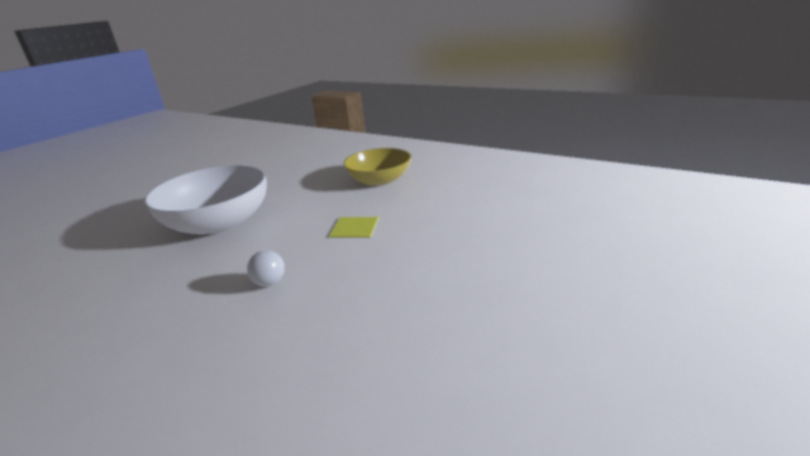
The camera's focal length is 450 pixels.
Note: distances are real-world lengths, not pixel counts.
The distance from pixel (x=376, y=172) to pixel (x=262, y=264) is 26.4cm.
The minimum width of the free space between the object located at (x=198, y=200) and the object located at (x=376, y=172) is 12.4cm.
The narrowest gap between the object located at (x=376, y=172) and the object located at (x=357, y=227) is 8.9cm.
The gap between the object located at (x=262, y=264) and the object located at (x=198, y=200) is 11.0cm.
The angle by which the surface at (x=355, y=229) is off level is 1 degree.
